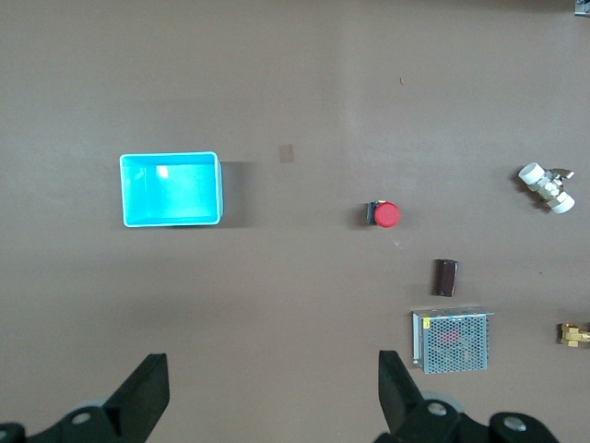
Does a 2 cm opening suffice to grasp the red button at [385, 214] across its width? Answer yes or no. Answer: no
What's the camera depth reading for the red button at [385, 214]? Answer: 54.0 cm
